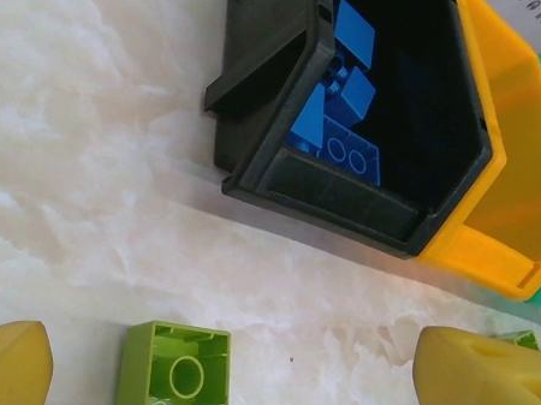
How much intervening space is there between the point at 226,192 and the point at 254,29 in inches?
3.53

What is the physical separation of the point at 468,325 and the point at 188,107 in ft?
0.773

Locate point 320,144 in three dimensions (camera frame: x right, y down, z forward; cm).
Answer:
(2.3, -2.7, 22.4)

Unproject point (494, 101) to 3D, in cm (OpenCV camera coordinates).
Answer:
(16.7, -7.6, 36.4)

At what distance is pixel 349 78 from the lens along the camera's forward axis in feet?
0.850

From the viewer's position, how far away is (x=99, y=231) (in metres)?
0.173

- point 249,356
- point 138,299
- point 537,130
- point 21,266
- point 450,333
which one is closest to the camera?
point 450,333

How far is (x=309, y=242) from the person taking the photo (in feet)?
0.816

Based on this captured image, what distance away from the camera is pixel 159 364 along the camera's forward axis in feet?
0.514

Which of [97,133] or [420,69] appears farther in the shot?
[420,69]

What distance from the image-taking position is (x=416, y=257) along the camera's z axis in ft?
0.842

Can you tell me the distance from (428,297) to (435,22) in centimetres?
16.6

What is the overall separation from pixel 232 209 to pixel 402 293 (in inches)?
5.00

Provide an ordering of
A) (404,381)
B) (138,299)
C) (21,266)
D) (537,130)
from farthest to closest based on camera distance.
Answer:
(537,130) > (404,381) > (138,299) > (21,266)

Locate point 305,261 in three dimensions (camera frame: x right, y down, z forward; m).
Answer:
(0.017, 0.029, 0.243)

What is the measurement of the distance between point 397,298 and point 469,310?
0.267ft

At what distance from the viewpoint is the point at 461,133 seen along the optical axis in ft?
0.798

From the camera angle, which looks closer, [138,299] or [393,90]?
[138,299]

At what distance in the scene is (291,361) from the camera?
0.710 ft

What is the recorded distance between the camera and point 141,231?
0.185m

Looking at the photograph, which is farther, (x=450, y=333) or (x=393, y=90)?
(x=393, y=90)

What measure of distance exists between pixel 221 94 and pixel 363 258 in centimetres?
12.7

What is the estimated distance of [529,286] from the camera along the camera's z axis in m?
0.316
